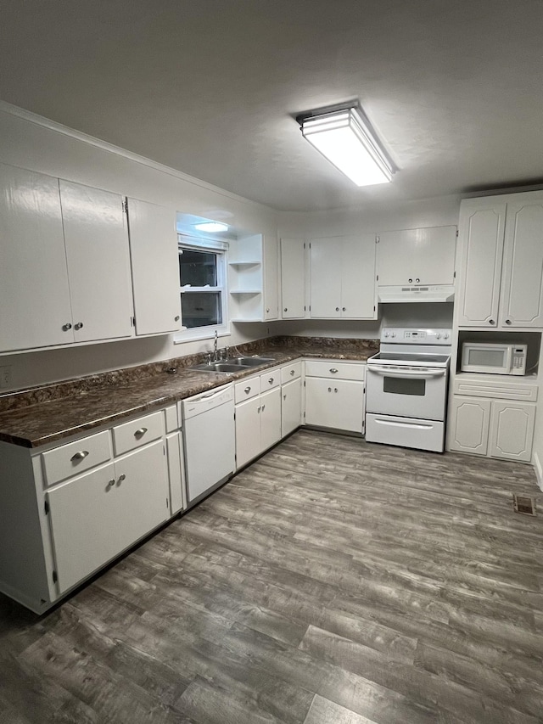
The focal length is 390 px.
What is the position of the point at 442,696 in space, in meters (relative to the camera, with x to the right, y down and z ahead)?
(0.65, 1.28, 1.49)

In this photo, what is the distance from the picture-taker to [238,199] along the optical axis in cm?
369

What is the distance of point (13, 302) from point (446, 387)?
351 cm

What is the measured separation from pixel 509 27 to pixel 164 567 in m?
2.88

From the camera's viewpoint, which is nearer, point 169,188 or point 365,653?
point 365,653

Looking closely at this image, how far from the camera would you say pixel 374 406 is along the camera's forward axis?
396 cm

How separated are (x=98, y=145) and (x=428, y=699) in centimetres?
316

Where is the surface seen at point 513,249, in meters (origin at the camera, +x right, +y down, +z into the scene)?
(2.07, -0.96, 3.33)

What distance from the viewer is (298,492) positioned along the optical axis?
3.05 meters

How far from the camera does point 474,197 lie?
3.48 m

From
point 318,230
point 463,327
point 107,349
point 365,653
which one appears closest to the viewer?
point 365,653

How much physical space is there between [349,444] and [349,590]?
206 cm

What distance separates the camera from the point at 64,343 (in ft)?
7.02

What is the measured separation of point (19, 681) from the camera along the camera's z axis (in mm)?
1561

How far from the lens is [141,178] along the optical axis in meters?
2.66

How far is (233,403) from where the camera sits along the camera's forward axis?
124 inches

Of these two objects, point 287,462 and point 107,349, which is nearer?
point 107,349

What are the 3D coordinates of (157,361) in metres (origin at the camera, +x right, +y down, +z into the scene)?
(-0.92, -0.01, 3.15)

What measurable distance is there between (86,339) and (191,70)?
1.46 meters

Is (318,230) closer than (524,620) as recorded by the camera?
No

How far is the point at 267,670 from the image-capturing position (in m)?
1.61

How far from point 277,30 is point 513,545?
2.88 m

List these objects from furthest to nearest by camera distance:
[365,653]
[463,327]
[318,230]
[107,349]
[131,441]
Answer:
[318,230] → [463,327] → [107,349] → [131,441] → [365,653]
